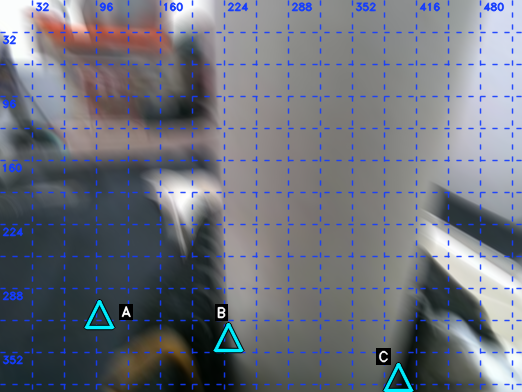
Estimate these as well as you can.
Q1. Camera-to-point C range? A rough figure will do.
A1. 62 millimetres

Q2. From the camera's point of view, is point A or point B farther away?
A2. Point A

